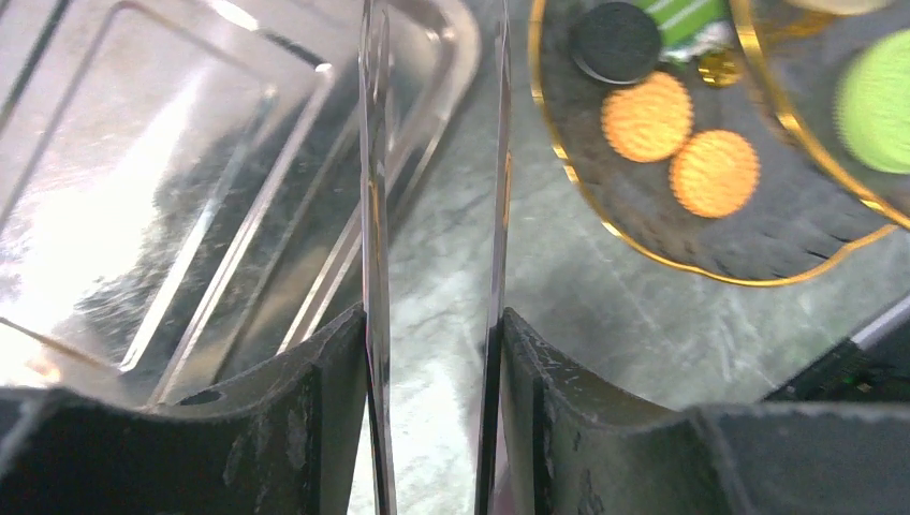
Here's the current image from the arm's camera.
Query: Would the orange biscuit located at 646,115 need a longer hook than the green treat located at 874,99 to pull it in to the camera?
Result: Yes.
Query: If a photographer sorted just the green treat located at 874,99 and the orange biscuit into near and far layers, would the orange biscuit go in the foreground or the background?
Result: The background.
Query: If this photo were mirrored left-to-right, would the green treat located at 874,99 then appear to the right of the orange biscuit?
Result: No.
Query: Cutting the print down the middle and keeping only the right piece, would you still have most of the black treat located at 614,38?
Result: Yes.
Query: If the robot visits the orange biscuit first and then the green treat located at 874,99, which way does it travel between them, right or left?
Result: Right.
